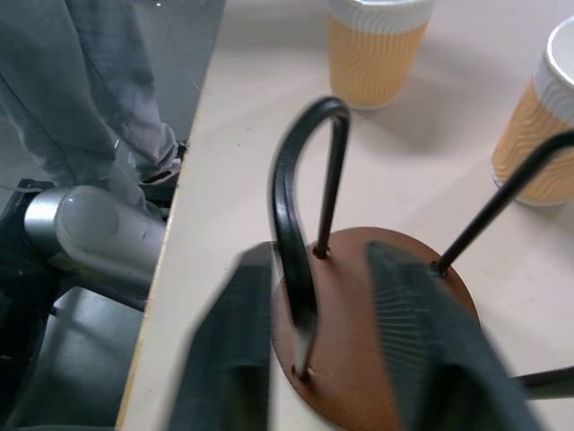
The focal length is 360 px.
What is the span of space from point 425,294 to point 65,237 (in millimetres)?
349

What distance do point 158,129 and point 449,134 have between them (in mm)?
768

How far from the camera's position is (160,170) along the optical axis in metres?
0.924

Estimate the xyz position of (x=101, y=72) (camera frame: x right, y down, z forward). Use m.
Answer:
(-0.363, -0.287, 0.703)

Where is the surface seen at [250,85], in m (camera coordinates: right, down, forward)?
(-0.026, -0.104, 0.285)

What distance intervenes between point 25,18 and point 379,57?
52.3 cm

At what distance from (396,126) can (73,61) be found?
0.567m

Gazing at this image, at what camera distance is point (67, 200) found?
0.339 metres

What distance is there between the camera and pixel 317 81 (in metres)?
0.284

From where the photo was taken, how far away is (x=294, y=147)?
8.2cm

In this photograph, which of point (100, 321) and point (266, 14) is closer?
point (266, 14)

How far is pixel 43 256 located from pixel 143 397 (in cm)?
24.6

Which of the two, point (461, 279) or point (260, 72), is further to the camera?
point (260, 72)

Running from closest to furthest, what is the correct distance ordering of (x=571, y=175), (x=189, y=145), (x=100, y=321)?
1. (x=571, y=175)
2. (x=189, y=145)
3. (x=100, y=321)

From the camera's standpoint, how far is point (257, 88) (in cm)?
28.3

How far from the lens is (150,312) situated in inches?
7.83

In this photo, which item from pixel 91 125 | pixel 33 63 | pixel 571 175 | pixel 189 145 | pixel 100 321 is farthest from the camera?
pixel 100 321

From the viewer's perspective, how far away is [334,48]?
0.751 ft

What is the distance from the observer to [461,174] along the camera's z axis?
23.4 cm

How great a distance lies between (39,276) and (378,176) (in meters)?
0.340

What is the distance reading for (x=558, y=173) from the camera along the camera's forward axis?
0.631ft

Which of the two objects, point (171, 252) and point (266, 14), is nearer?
point (171, 252)

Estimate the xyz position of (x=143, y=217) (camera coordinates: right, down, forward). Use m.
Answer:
(-0.156, 0.003, 0.395)
